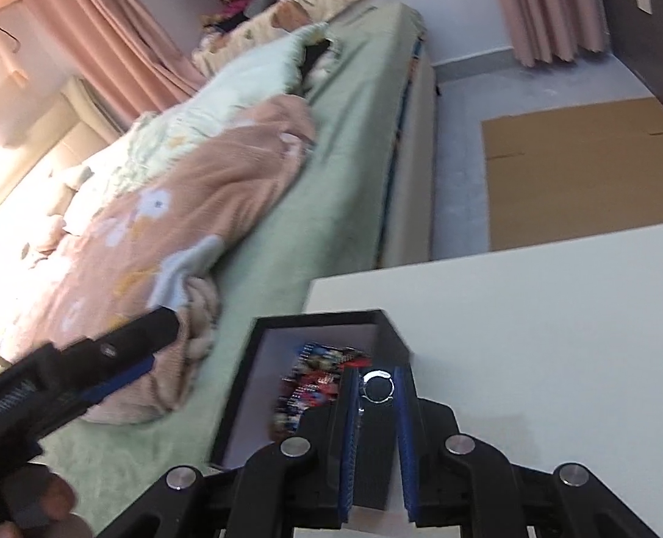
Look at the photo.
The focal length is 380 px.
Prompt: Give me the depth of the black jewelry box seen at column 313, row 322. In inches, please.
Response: 10.2 in

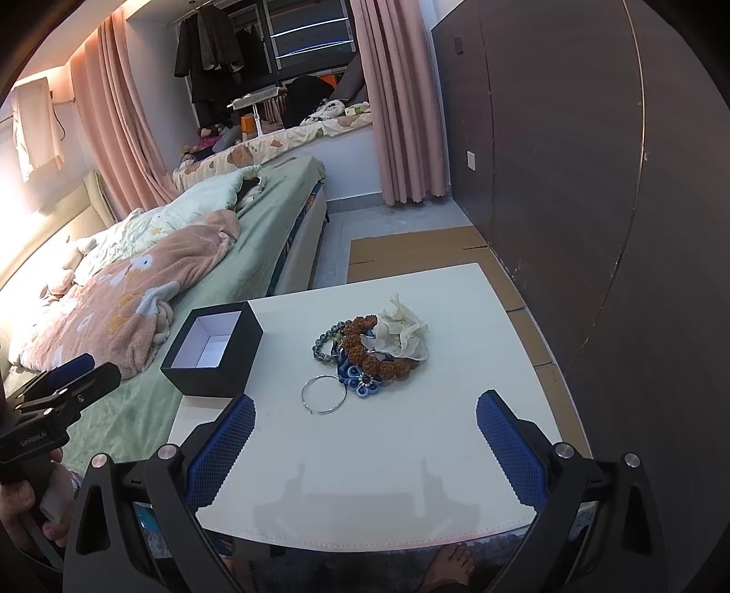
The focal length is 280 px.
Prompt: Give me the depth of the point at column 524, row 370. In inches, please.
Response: 10.4 in

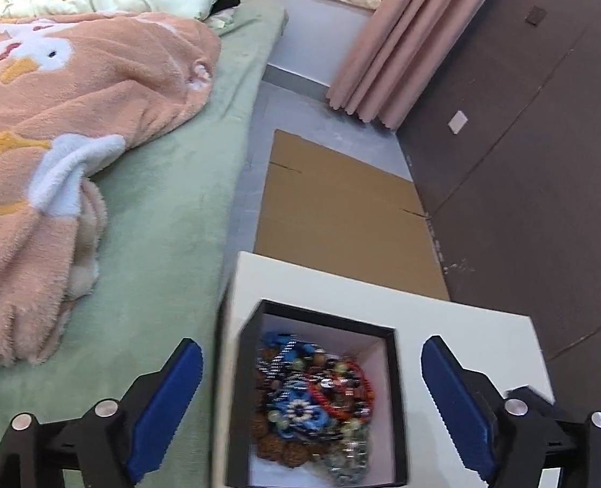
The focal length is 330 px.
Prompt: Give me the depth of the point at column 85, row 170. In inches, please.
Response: 8.7 in

